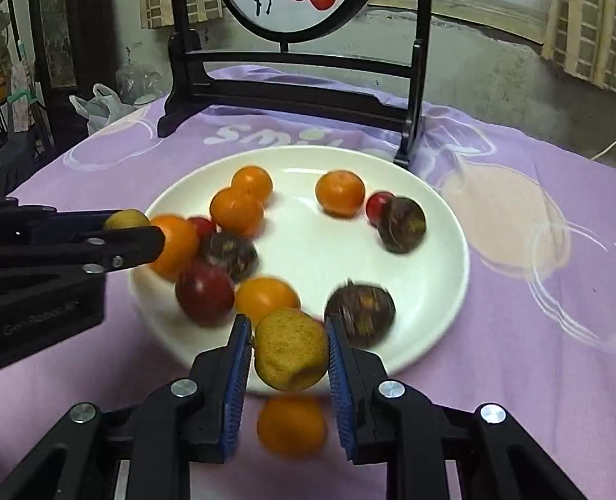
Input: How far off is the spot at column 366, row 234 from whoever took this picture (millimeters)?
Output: 284 mm
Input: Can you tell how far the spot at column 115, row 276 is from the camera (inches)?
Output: 10.0 in
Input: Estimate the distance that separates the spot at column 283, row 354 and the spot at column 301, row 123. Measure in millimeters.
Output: 391 mm
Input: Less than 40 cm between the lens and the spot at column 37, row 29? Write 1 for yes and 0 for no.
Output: 0
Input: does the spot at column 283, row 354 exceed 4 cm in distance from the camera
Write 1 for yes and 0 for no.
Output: 1
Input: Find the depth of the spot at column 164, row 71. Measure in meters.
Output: 1.193 m
